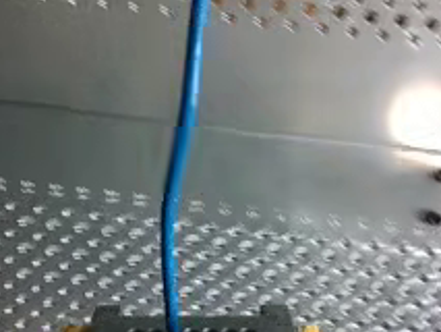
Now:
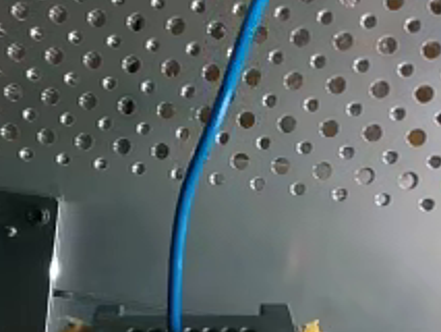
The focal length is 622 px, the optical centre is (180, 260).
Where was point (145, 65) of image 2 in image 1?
out of view
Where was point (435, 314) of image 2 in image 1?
[122, 84]
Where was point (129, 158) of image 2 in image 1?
out of view
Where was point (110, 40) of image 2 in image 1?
out of view
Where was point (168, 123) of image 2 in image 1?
out of view
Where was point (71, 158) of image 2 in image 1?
out of view
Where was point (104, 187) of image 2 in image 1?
out of view
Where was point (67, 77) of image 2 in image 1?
out of view
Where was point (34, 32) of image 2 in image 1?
out of view
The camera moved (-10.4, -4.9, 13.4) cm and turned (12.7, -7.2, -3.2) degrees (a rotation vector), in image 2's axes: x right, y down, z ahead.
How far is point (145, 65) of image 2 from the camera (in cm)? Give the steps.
In image 1: out of view, so can't triangulate
Depth by eye ≈ 30.8 cm
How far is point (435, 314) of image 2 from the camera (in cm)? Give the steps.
In image 1: (122, 84)
Lens distortion: small
Without the rotation = (122, 84) rotated by (-12.7, 7.2, 3.2) degrees = (207, 226)
Disparity in x = 207 - 435 = -228 px
Pixels from centre = 207 - 180 = 27 px
Depth = (focal length × move right - pixels from centre × move ahead) / disparity = (622 × (-10.4) - 27 × 13.4) / (-228) = (-6468.8 - 361.8) / (-228) = -6830.6 / (-228) = 30.0 cm
